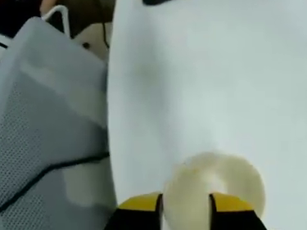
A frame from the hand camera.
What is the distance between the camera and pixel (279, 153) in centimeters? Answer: 18.9 cm
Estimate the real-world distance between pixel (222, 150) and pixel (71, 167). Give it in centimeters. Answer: 20.1 cm
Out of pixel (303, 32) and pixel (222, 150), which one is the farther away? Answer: pixel (303, 32)
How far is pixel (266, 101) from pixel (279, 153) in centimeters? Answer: 8.2 cm
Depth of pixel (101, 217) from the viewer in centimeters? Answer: 21.2 cm
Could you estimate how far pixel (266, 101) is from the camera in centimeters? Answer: 22.1 cm
